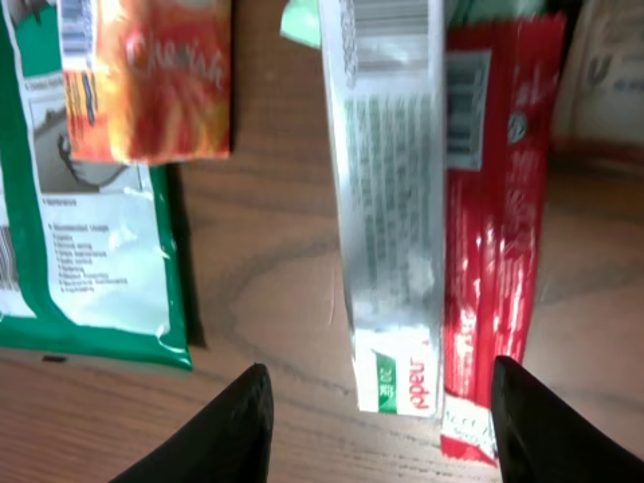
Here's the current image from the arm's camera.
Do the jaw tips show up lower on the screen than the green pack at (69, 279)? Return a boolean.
true
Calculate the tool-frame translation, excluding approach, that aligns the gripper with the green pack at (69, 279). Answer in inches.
left 5.4 inches, down 1.0 inches
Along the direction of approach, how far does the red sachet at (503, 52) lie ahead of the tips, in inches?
2.1 inches
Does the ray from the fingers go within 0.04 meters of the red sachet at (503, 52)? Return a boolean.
false
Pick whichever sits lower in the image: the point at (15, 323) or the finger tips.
the finger tips
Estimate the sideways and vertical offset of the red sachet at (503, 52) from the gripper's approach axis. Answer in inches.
right 1.4 inches, up 2.7 inches
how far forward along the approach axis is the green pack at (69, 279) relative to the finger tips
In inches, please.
3.7 inches
